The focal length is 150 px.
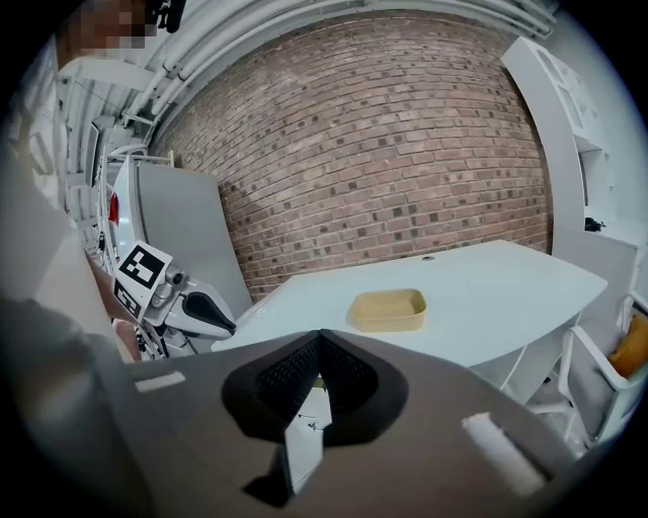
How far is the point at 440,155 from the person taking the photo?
0.542 m

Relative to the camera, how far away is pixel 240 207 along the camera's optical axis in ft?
2.894

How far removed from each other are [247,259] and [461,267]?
1142mm

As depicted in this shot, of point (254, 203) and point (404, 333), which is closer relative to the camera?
point (404, 333)

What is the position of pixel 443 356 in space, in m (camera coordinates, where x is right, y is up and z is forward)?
(0.211, -0.174, 0.198)

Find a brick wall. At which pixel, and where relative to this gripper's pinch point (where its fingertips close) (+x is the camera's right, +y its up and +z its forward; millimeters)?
(385, 151), offset (301, 554, 503)

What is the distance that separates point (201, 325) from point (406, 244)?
2.642 ft

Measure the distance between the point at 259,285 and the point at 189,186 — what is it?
29.30 inches

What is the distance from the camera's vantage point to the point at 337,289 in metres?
0.589

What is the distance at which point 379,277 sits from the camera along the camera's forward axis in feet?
1.944

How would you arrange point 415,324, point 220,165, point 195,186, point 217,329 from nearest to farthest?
1. point 217,329
2. point 415,324
3. point 195,186
4. point 220,165

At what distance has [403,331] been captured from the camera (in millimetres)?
290

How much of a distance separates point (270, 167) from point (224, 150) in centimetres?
43.7

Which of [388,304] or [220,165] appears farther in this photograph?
[220,165]

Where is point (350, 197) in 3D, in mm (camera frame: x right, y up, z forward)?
(135, 290, 713)

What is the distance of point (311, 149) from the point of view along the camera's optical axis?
0.690 m

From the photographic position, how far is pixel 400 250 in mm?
718

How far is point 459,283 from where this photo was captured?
0.372 meters
